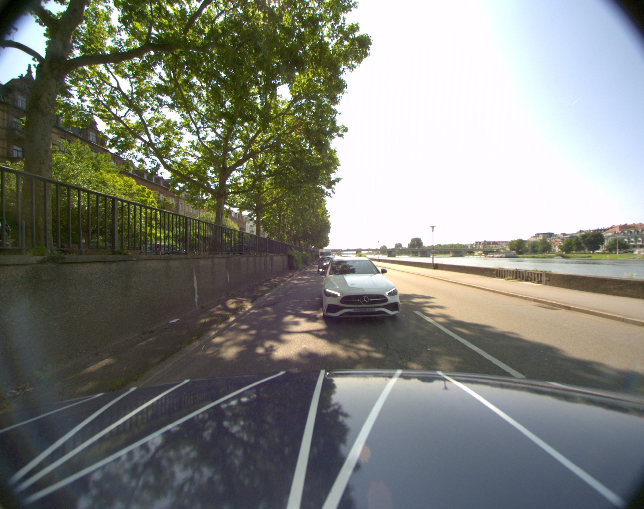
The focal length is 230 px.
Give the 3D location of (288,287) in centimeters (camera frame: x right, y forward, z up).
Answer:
(-181, 1183, -159)

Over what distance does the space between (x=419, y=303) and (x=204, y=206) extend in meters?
25.6

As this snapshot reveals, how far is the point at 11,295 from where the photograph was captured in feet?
8.13

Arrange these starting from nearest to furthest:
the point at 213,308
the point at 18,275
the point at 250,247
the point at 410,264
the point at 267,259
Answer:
the point at 18,275
the point at 213,308
the point at 250,247
the point at 267,259
the point at 410,264

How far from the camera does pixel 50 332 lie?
282 centimetres

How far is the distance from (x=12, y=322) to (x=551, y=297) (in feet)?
43.1

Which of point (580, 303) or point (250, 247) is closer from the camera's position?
point (580, 303)

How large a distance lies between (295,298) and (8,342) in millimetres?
6786

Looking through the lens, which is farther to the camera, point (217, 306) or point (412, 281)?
point (412, 281)

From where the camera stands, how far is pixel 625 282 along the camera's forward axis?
7.45m

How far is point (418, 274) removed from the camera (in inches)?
677

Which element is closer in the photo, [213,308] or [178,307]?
[178,307]

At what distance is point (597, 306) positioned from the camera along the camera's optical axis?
6885 millimetres

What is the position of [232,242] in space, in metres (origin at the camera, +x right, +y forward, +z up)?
(-3.51, 8.71, 0.56)

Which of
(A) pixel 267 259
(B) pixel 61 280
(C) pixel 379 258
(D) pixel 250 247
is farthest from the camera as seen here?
(C) pixel 379 258

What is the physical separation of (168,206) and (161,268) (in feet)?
144

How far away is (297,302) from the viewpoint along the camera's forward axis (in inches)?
316

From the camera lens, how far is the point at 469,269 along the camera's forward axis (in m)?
15.5

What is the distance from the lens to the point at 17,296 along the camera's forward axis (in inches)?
99.7

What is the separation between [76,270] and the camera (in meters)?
3.08

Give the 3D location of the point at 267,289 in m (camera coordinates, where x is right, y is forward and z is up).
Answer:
(-2.57, 10.39, -1.48)

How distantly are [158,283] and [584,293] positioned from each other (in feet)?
45.6

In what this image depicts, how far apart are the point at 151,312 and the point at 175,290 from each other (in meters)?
0.81
